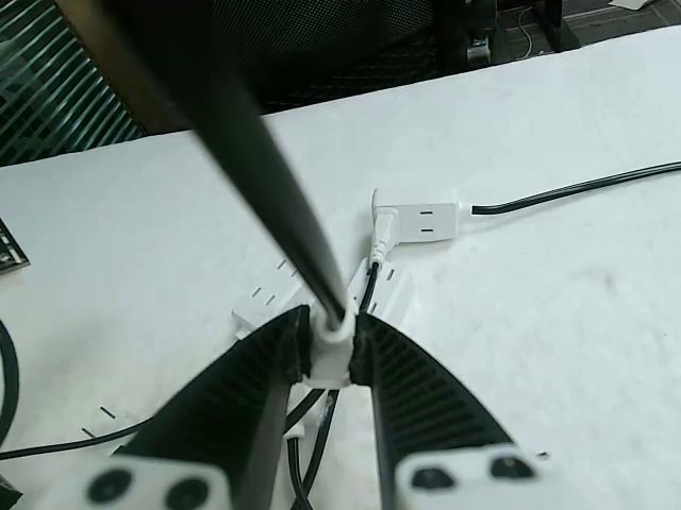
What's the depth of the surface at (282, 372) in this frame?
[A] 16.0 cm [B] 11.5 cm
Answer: B
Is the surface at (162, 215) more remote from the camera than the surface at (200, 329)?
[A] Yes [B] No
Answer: A
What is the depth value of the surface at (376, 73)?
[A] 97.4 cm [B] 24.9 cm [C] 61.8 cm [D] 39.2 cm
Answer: C
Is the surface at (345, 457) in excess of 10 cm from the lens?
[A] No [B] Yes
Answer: B
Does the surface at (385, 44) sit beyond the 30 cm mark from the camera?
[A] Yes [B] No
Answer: A
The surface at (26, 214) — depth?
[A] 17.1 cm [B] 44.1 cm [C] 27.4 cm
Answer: B
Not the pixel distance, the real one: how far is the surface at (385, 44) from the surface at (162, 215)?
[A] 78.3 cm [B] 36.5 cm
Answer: B
